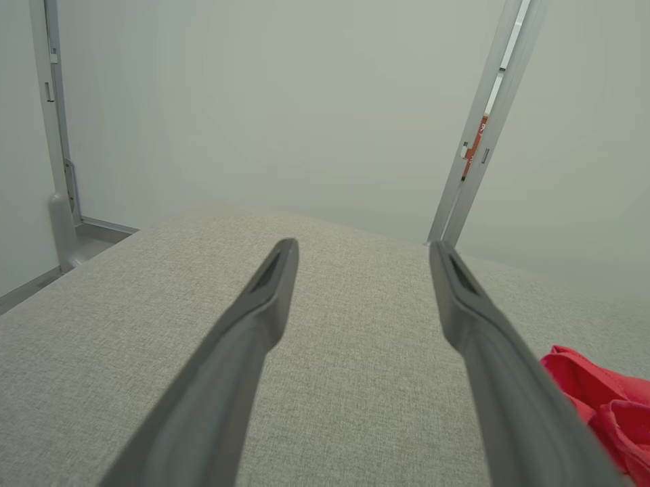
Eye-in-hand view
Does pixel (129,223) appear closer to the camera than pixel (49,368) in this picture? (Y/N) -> N
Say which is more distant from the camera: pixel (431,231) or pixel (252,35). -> pixel (431,231)
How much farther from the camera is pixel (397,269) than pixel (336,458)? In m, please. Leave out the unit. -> 0.207
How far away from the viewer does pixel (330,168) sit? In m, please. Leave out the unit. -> 0.820
